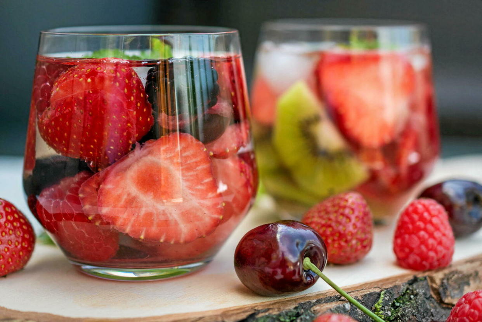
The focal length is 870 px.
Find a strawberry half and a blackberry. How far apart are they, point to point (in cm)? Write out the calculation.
Strawberry half: at (163, 191), depth ~ 27.3 cm
Blackberry: at (185, 99), depth ~ 27.7 cm
Offset across the image ~ 3.0 cm
Depth offset = 27.7 - 27.3 = 0.4 cm
Distance = sqrt(offset across the image**2 + depth offset**2) = sqrt(3.0**2 + 0.4**2) = 3.0 cm
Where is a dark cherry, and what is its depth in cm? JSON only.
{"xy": [278, 258], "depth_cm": 27.0}
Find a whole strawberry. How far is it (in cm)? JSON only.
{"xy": [96, 112], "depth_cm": 27.1}
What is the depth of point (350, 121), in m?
0.346
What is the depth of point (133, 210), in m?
0.272
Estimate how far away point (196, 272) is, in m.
0.306
